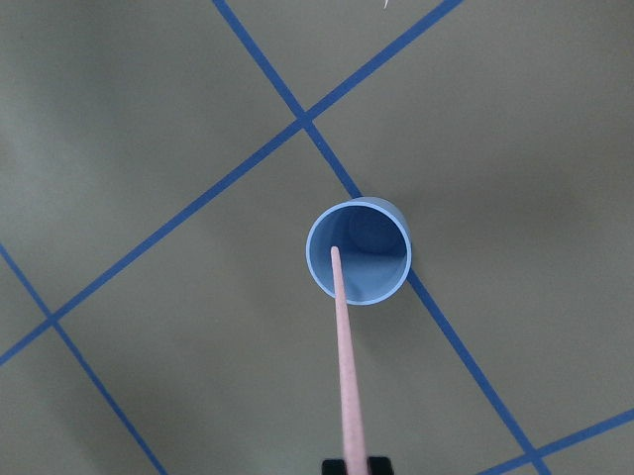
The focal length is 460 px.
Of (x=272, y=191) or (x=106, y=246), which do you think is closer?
(x=272, y=191)

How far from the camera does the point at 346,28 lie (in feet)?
1.334

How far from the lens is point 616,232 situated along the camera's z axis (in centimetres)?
38.6

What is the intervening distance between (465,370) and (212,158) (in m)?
0.328

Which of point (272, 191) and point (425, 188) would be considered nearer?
point (425, 188)

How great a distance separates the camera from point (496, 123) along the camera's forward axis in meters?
0.393

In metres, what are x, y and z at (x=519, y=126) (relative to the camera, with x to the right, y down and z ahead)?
(0.172, -0.094, 0.389)

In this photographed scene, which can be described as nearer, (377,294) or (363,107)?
(377,294)

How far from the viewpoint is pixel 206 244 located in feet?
1.606

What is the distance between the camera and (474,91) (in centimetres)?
39.2

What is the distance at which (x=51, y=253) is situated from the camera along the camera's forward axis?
54.3cm

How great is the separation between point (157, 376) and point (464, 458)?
0.355m

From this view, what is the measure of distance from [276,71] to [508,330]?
32.6 centimetres

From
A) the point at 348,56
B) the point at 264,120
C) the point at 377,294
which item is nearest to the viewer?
the point at 377,294

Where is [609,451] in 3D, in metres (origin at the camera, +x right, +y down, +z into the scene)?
(0.275, 0.203, 0.426)

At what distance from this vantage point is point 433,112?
0.404m

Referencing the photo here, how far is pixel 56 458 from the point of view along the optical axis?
2.031ft

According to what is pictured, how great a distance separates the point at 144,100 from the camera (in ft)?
1.540

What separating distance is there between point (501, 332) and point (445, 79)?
23.8 cm

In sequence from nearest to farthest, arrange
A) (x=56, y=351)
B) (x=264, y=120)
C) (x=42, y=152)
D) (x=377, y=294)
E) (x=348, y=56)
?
(x=377, y=294), (x=348, y=56), (x=264, y=120), (x=42, y=152), (x=56, y=351)

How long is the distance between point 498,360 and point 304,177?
0.839 ft

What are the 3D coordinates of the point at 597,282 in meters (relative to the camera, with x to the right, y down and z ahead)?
(0.245, 0.041, 0.398)

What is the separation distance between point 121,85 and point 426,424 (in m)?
0.469
